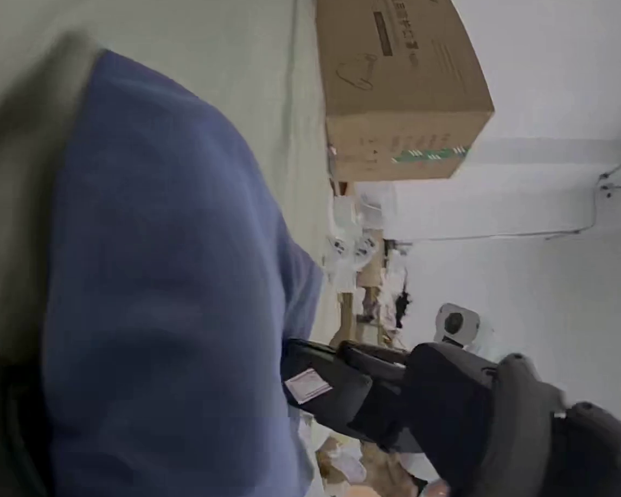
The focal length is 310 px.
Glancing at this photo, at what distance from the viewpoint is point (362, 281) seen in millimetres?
1850

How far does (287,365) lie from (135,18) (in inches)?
7.47

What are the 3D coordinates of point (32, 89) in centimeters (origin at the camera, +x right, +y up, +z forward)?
(-6.9, 3.9, 4.8)

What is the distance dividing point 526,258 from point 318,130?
3.726 metres

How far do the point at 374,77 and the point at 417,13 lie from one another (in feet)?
1.119

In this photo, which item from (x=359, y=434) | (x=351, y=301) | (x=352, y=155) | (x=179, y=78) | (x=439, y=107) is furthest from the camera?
(x=351, y=301)

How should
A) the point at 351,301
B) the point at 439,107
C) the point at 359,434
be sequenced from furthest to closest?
the point at 351,301 > the point at 439,107 > the point at 359,434

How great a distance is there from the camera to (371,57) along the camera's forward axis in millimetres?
804

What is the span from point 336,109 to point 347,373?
77.2 cm

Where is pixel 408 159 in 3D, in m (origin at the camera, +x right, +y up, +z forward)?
(0.361, 0.309, 1.054)

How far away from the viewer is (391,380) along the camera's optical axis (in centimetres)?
16.5

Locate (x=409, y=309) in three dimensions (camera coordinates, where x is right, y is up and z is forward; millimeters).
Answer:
(1126, -696, 3382)

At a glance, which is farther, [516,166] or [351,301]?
[516,166]

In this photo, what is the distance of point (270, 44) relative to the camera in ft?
0.865

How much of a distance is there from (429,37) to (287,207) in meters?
0.869

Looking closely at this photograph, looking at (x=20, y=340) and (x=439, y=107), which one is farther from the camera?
(x=439, y=107)

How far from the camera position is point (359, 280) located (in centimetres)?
184.8

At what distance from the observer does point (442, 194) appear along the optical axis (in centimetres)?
261.5

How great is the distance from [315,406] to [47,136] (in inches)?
7.14

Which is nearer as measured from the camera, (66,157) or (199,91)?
(66,157)

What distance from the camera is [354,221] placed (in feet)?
3.063

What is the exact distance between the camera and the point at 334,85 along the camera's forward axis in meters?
0.805

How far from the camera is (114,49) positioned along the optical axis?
0.074 m
